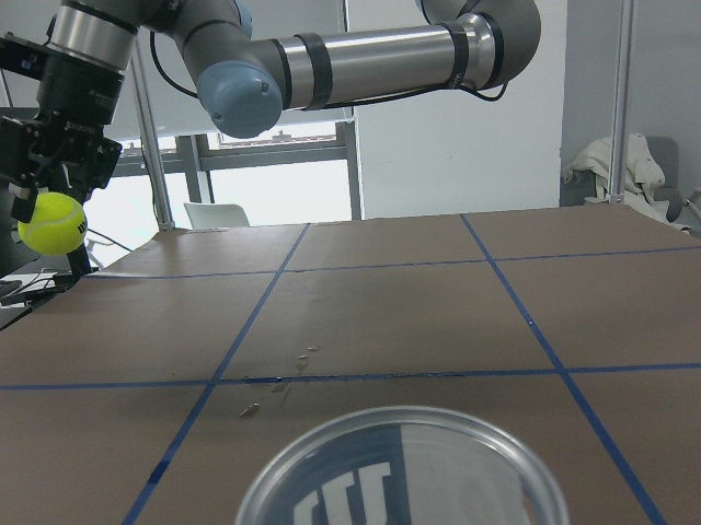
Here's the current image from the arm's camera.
What's the distance from my viewpoint to the point at (607, 482)?
Answer:
40.3 cm
does the camera sit more than 100 cm from the point at (421, 53)
Answer:
no
Quick one: the point at (217, 383) nearer the lens than the point at (61, 121)?
Answer:
no
Estimate depth: the point at (309, 383).
Answer:
58.3 cm
